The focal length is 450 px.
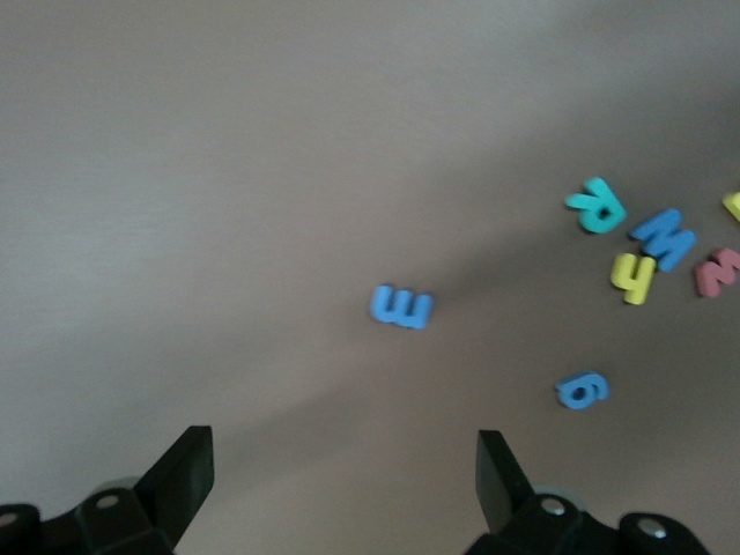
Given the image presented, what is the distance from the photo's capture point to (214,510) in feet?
1.06

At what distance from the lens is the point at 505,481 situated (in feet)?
0.38

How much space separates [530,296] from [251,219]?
0.20 m

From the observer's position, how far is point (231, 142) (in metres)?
0.28

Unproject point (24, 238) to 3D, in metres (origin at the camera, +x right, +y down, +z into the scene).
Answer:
(-0.218, -0.027, 0.278)

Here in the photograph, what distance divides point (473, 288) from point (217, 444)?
0.21 meters

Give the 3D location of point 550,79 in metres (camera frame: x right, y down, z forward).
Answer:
(0.113, -0.130, 0.284)

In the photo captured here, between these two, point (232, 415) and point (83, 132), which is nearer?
point (83, 132)

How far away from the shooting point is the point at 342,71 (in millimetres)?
274

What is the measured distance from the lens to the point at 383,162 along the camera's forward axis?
28.6cm

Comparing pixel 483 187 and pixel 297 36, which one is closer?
pixel 297 36

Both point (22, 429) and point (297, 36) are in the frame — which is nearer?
point (297, 36)

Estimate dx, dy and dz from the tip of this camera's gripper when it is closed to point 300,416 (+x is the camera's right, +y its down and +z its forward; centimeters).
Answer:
(-4.1, 3.2, 15.1)

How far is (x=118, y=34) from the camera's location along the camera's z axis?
0.26 meters

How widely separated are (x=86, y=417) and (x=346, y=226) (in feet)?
0.72

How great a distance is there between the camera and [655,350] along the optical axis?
327 mm

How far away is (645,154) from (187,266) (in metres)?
0.31

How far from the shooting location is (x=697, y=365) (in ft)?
1.09

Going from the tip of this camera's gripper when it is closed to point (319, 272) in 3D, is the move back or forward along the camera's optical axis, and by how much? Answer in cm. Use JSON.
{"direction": "forward", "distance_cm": 13.2}

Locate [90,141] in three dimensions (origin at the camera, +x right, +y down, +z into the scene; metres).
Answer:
(-0.172, -0.086, 0.270)

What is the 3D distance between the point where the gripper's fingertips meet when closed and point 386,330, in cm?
14.8

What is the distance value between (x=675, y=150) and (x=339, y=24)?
0.24 metres

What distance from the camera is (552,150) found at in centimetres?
29.3

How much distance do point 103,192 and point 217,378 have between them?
139mm

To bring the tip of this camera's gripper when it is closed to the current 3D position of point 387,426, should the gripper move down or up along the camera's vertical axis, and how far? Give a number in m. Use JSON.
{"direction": "down", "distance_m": 0.041}
